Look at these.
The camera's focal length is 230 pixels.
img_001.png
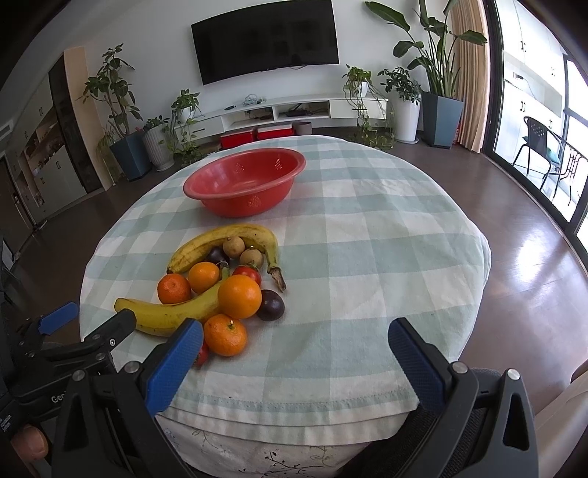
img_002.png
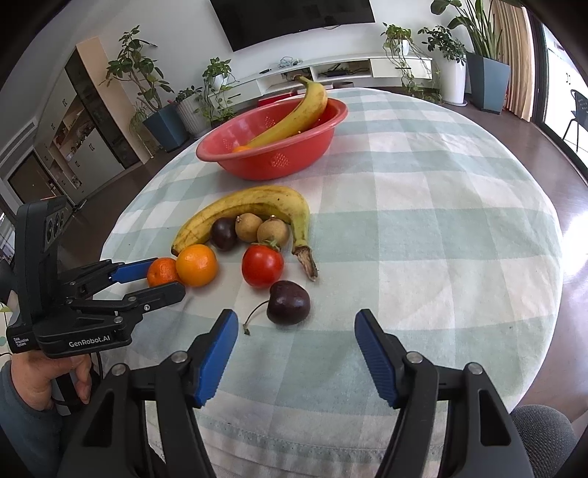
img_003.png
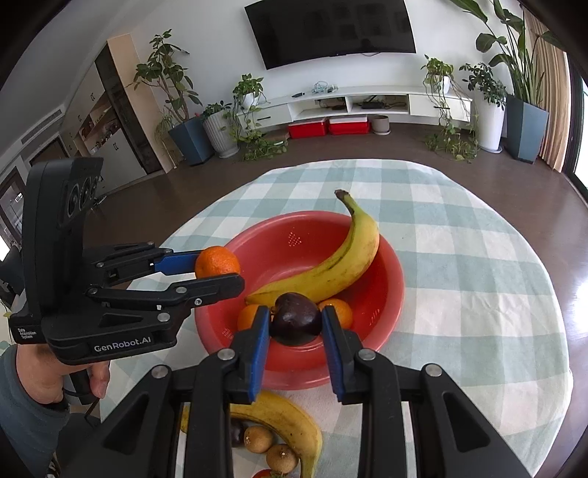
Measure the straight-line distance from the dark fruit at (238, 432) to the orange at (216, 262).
~15 cm
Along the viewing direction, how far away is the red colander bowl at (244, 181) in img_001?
Depth: 40 cm.
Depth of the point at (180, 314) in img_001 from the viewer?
It's about 18 cm away.
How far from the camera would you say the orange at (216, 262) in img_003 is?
16 cm.
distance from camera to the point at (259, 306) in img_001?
About 19 cm.
